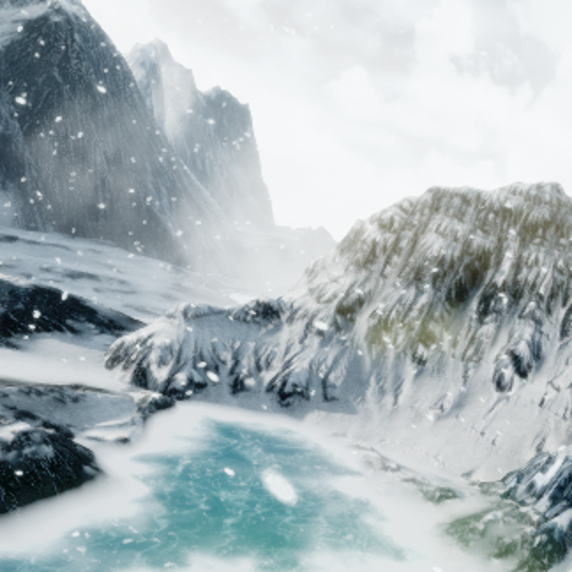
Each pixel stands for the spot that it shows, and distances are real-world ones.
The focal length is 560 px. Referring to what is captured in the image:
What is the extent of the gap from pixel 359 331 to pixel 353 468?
3.67 meters

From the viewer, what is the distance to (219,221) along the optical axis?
4233 cm

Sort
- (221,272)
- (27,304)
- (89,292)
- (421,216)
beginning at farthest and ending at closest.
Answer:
1. (221,272)
2. (89,292)
3. (421,216)
4. (27,304)

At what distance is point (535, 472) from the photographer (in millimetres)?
6338

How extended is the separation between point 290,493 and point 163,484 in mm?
1442

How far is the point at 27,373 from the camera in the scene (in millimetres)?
8720

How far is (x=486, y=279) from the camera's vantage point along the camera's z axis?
11032 millimetres

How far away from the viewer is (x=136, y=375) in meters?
9.07

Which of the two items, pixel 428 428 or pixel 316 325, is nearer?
pixel 428 428

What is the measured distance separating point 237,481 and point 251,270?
26.1 metres

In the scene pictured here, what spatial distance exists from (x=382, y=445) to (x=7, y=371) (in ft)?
17.7

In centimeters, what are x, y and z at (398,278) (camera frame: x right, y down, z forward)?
(228, -14, 1134)

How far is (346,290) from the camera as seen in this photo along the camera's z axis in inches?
444

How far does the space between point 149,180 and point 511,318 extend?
24.6 metres

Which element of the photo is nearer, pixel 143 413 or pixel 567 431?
pixel 143 413

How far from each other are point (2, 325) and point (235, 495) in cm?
555

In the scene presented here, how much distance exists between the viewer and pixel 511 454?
8006mm

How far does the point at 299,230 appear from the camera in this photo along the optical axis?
70690mm

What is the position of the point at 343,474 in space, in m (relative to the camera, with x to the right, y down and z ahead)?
(0.76, 2.52, 7.28)

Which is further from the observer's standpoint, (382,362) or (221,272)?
(221,272)

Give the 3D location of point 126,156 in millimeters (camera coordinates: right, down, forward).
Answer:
(-7394, -5964, 31210)

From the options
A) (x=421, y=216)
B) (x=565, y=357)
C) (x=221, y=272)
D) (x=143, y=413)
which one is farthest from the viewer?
(x=221, y=272)

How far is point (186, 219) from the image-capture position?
33085mm
